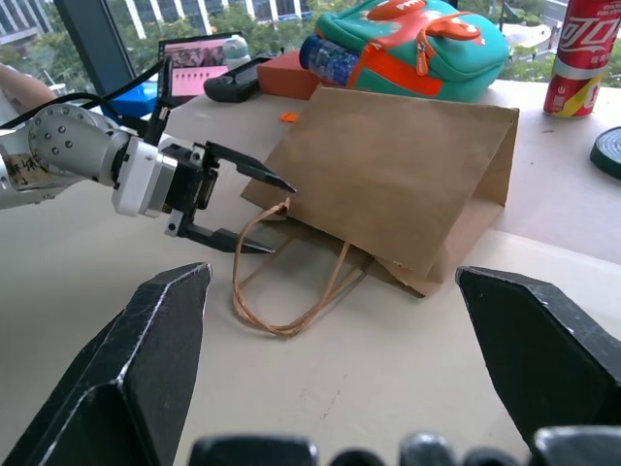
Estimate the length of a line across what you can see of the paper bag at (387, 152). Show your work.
True size ≈ 20.8 cm
Opposite edges: (308, 106), (495, 217)
Apparent size = √((495 − 308)² + (217 − 106)²) = 217 px
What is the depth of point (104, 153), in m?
0.288
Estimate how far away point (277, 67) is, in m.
0.649
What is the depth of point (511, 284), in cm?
8.0
